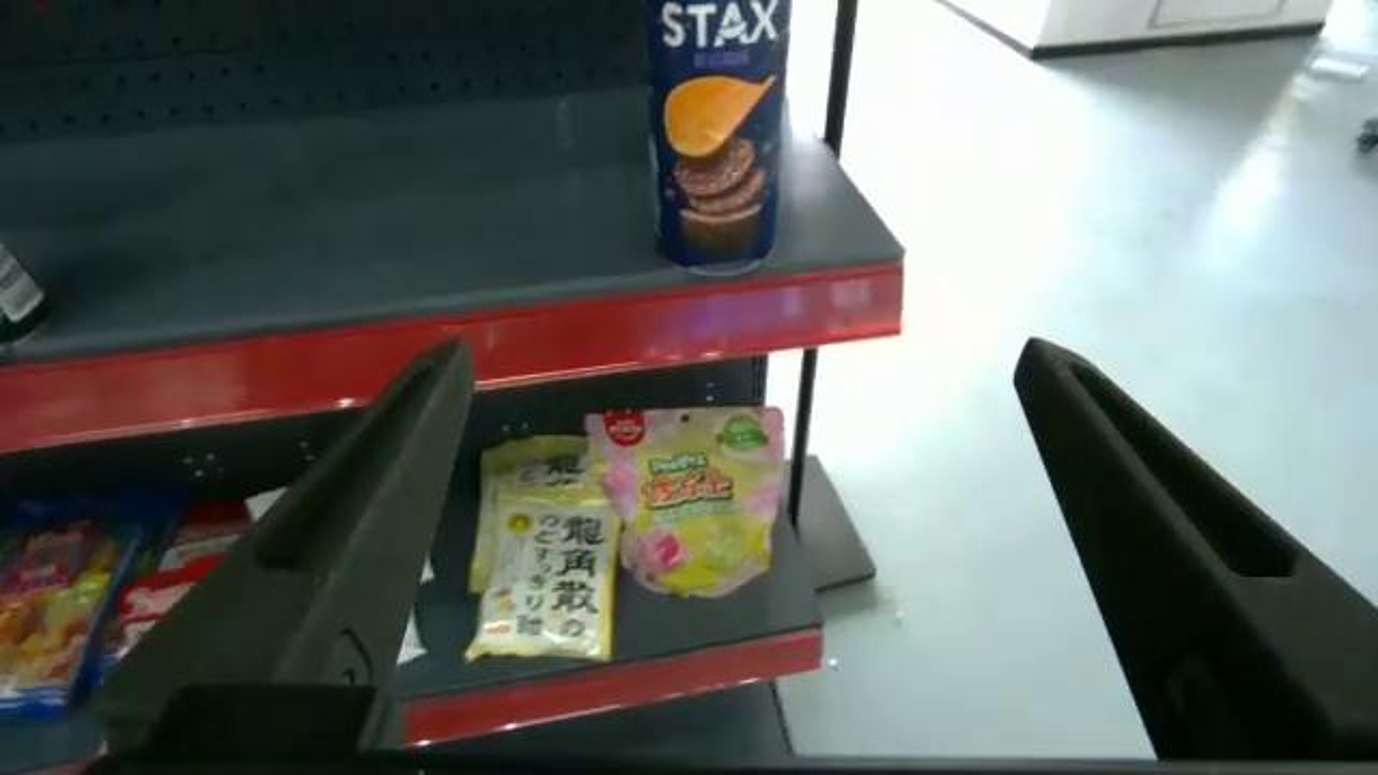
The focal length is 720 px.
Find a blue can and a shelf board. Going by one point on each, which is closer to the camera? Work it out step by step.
Blue can: pixel (715, 39), depth ~ 29.9 cm
Shelf board: pixel (250, 255), depth ~ 40.9 cm
Depths: 29.9 < 40.9
Closer: blue can
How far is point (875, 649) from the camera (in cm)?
124.0
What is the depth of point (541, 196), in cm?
45.4
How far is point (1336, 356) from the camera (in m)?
1.86
